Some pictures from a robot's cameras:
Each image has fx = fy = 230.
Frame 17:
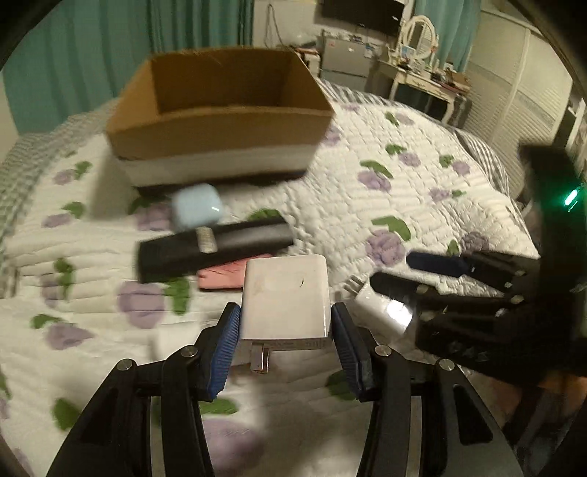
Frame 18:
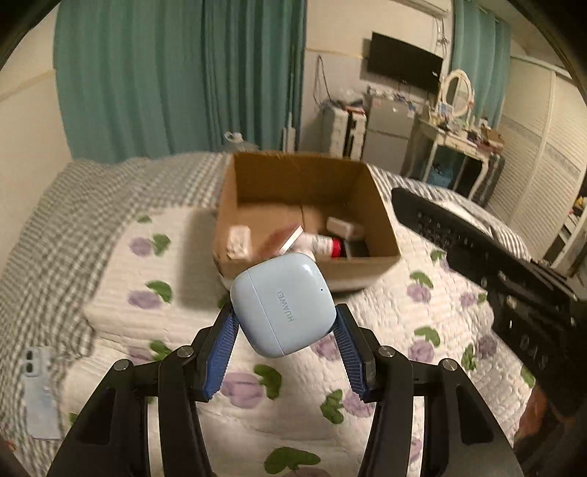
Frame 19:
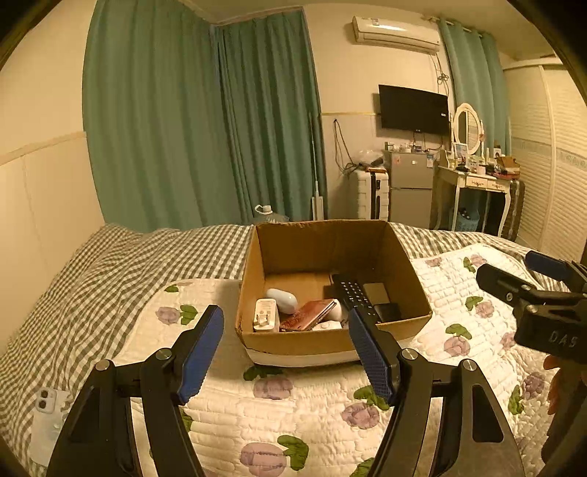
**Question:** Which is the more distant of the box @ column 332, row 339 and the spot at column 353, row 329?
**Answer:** The box @ column 332, row 339.

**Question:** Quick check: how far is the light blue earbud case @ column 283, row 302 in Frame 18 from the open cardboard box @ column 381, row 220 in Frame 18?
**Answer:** 24.7 cm.

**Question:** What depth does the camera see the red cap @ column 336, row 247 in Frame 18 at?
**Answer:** 32.8 cm.

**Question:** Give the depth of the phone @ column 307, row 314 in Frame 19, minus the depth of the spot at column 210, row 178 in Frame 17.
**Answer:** 7.2 cm.

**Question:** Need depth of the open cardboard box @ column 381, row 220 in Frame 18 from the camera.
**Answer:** 29.5 cm.

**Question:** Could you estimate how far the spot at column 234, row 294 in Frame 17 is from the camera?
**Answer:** 18.6 cm.

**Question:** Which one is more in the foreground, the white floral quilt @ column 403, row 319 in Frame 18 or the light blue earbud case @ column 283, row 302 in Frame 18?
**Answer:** The light blue earbud case.

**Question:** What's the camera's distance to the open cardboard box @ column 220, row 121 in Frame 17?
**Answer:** 16.1 cm.

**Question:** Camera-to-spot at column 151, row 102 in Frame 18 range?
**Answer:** 97.0 cm.

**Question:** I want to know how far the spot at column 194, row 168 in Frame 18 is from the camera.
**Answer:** 48.4 cm.

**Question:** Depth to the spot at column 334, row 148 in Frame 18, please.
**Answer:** 162.9 cm.

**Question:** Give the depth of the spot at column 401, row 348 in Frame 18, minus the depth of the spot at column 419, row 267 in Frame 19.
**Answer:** -12.3 cm.

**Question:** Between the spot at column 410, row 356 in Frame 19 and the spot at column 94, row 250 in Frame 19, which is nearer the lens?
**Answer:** The spot at column 410, row 356 in Frame 19.

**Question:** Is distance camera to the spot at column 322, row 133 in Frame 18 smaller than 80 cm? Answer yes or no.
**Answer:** No.

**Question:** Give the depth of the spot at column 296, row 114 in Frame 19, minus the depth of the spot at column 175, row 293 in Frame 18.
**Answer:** 156.6 cm.

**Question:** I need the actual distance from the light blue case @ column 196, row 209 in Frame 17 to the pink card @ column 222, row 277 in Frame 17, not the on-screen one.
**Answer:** 7.4 cm.

